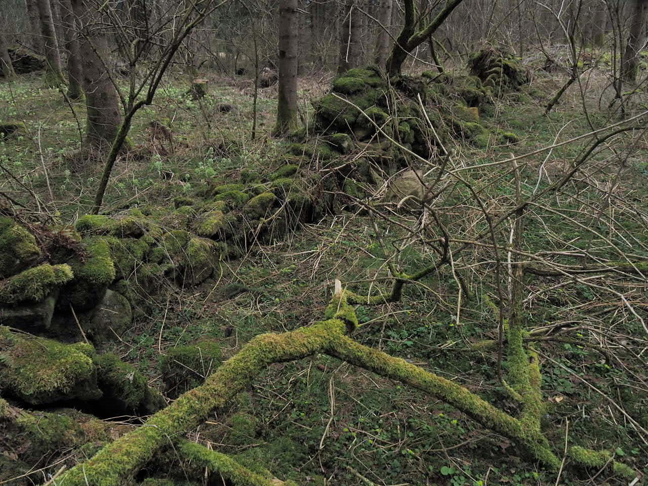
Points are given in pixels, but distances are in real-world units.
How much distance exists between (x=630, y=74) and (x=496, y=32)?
10.3 feet

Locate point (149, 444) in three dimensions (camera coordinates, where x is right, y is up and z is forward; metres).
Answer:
(-0.74, -0.85, 1.79)

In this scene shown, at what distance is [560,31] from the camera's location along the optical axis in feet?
67.8

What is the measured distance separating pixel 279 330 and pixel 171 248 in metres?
1.40

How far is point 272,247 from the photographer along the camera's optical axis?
4984 mm

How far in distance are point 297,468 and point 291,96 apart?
6.85 meters

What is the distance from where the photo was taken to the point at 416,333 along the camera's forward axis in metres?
3.45

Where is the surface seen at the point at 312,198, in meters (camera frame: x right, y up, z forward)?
(-0.15, 0.57, 5.33)

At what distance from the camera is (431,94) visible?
816 cm

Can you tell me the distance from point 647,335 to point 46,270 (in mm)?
3872

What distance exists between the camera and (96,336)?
342cm

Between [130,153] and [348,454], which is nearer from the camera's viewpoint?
[348,454]

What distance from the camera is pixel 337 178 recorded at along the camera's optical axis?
5707 mm

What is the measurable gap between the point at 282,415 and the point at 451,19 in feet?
65.2

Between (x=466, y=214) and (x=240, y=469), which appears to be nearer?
(x=240, y=469)

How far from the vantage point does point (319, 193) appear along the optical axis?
17.7 feet

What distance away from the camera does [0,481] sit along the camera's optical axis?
66.0 inches

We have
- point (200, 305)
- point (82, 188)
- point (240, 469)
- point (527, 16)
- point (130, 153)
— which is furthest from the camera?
point (527, 16)

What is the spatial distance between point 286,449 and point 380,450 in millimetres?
546

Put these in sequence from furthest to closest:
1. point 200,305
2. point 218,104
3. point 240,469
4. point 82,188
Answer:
point 218,104 > point 82,188 > point 200,305 > point 240,469

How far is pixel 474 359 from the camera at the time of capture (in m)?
3.15

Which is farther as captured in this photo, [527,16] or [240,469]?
[527,16]

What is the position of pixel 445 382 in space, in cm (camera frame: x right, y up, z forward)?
(68, -78, 237)
